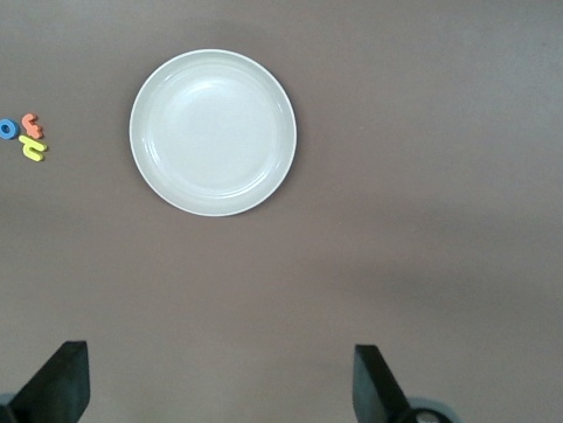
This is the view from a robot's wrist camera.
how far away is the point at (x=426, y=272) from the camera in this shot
Approximately 0.603 meters
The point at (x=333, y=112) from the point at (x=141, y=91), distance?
Approximately 0.229 meters
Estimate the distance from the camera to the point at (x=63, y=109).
Approximately 0.543 meters
